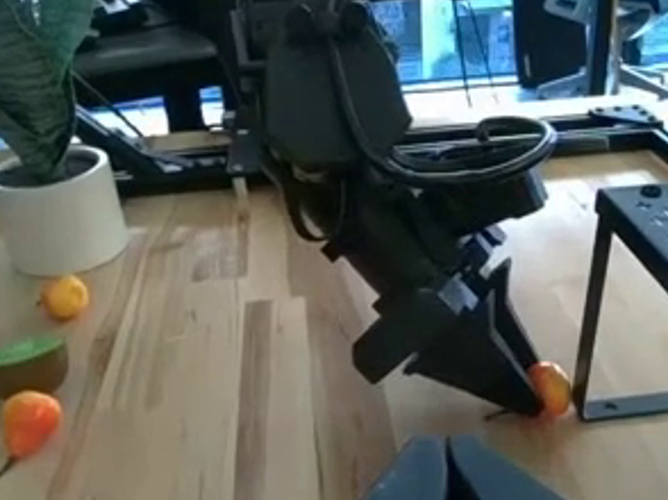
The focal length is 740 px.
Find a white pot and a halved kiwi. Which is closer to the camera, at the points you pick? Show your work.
White pot: pixel (62, 221), depth ≈ 56.9 cm
Halved kiwi: pixel (21, 367), depth ≈ 42.8 cm
Compare the depths: 42.8 < 56.9
Closer to the camera: halved kiwi
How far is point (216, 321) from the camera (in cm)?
52.1
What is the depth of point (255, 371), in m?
0.47
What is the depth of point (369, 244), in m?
0.38
